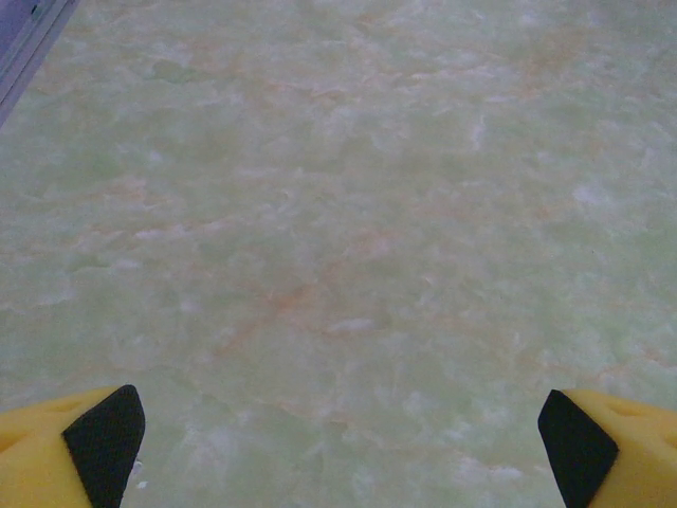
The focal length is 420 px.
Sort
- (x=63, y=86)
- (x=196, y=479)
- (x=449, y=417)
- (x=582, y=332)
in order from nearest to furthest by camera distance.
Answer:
(x=196, y=479), (x=449, y=417), (x=582, y=332), (x=63, y=86)

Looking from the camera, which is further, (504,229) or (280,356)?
(504,229)

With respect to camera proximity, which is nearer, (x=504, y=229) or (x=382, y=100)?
(x=504, y=229)

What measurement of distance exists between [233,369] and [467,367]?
0.15 m

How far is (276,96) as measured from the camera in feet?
1.20

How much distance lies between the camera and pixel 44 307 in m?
0.27

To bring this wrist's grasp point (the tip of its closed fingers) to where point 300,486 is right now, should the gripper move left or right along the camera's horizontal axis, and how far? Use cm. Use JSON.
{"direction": "left", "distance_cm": 2.2}

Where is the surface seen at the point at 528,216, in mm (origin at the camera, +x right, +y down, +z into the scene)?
(146, -29, 318)

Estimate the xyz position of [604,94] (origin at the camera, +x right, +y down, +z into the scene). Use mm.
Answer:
(248, -148, 384)

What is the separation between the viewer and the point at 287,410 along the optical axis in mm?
248

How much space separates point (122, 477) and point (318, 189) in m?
0.26

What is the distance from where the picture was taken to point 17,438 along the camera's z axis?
0.229ft

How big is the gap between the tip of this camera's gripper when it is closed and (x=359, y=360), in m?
0.17

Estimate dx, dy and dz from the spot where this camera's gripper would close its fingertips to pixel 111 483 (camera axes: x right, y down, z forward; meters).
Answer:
(-0.046, 0.016, -0.013)

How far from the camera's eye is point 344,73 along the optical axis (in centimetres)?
38.3

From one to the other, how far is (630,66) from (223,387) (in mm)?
471

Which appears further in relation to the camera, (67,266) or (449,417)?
(67,266)

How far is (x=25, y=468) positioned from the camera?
61mm

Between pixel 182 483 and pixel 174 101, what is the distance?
0.969 feet

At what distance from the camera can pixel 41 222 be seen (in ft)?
0.98

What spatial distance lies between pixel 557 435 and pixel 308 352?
0.19m

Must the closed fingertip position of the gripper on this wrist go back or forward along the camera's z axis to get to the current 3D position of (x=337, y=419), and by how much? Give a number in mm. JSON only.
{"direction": "forward", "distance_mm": 151}

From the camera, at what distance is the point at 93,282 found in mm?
280

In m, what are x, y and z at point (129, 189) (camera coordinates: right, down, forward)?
(-0.159, -0.048, 0.315)

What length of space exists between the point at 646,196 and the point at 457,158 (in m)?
0.15

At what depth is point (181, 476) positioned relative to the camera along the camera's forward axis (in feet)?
0.75

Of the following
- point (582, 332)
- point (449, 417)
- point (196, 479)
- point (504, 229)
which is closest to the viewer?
point (196, 479)
